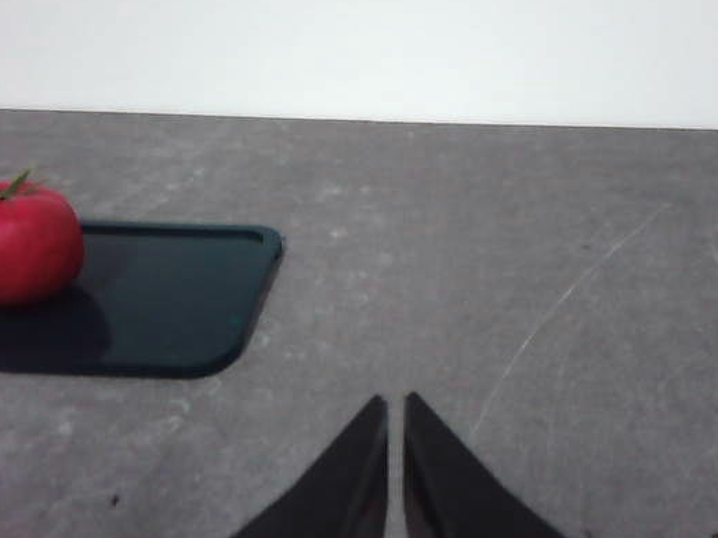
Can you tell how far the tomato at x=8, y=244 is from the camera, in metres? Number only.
0.350

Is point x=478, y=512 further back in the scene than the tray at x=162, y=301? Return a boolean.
false

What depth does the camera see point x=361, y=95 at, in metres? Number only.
0.694

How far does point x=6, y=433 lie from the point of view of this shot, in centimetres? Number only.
30.6

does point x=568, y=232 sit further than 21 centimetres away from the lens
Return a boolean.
true

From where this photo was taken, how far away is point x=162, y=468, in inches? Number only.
11.3

